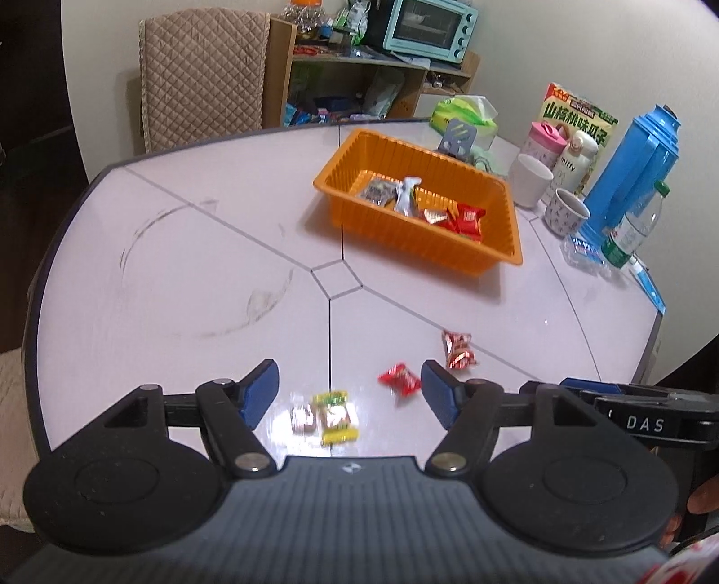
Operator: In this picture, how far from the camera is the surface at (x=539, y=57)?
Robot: approximately 97.4 cm
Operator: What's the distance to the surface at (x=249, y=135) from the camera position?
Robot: approximately 57.1 cm
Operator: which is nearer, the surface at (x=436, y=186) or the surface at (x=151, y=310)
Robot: the surface at (x=151, y=310)
